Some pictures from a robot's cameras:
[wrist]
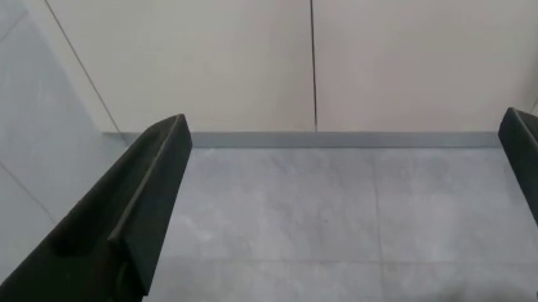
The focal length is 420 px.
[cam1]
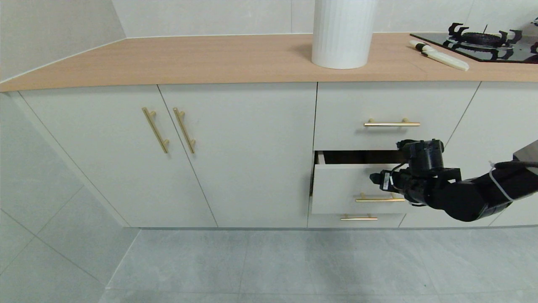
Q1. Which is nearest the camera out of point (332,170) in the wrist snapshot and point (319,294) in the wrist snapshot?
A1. point (319,294) in the wrist snapshot

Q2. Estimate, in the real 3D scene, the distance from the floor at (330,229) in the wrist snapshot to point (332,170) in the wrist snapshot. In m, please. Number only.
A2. 0.156

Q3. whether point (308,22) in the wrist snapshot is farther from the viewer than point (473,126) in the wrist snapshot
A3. No

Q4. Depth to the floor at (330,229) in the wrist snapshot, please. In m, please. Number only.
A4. 0.898

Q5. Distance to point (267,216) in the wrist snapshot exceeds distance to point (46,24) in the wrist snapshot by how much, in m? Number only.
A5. 0.177

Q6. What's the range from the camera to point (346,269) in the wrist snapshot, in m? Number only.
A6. 0.836

